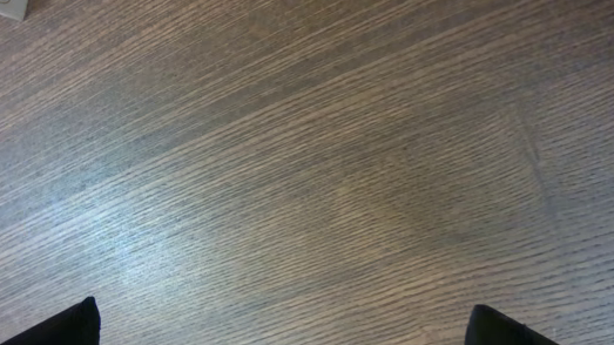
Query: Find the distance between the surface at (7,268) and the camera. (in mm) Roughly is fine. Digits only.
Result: 223
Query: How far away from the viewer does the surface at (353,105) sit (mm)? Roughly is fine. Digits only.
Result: 195
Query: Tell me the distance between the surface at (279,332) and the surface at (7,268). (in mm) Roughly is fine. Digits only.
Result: 176
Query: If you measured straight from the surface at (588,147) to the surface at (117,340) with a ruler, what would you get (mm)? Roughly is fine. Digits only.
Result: 269
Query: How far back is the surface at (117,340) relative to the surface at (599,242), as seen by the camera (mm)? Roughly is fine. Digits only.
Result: 31
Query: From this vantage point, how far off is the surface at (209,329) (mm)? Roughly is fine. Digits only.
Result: 209
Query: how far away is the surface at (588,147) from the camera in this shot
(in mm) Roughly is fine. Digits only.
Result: 183
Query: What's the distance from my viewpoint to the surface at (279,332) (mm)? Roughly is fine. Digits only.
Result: 204
